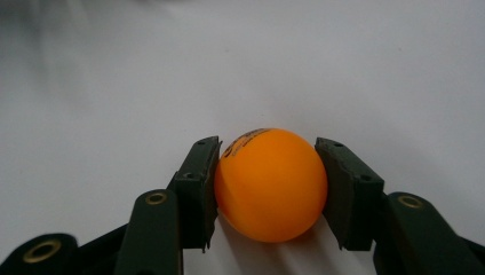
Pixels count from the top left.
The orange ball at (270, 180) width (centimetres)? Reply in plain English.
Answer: To fit around the orange ball at (270, 180), the fingers should spread 3.3 centimetres.
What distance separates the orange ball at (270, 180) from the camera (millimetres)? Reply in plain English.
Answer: The orange ball at (270, 180) appears at a camera distance of 62 millimetres.
